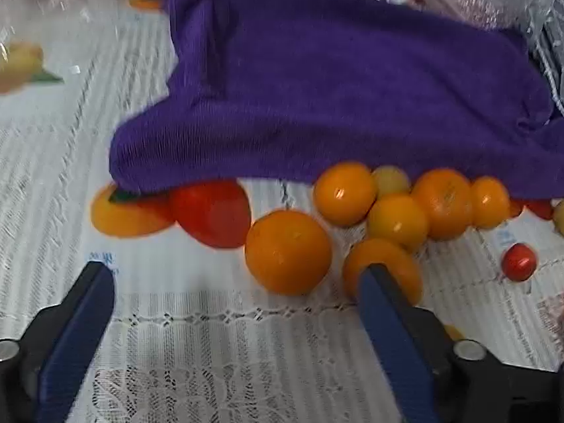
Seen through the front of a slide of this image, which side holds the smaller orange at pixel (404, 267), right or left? Right.
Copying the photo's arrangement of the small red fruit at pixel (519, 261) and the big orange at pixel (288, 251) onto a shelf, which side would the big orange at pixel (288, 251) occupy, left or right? Left.
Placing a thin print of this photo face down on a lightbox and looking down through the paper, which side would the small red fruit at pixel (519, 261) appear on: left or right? Left.
